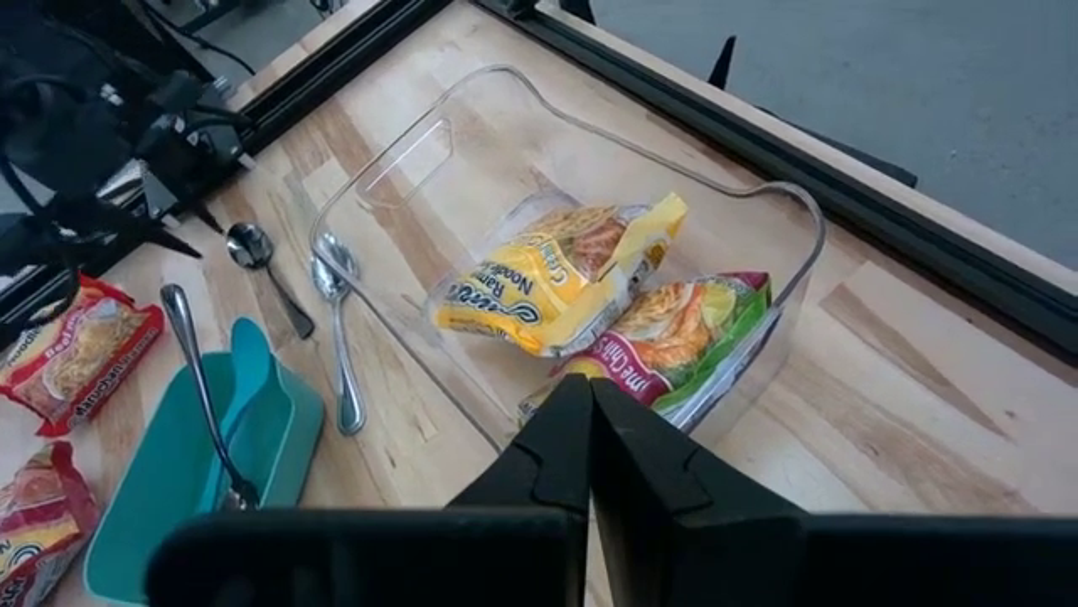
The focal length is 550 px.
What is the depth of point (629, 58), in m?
0.457
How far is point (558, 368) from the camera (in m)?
0.300
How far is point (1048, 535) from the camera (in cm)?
3.4
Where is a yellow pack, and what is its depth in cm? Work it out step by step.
Location: (541, 297)
Edge pixels: (491, 335), (677, 195)
Apparent size = √((677 − 491)² + (335 − 195)²) = 233 px
Real size ≈ 11.8 cm
Depth = focal length × real size ÷ apparent size = 550 × 11.8 ÷ 233 = 27.9 cm
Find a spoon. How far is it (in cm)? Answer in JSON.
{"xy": [248, 238], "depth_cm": 52.1}
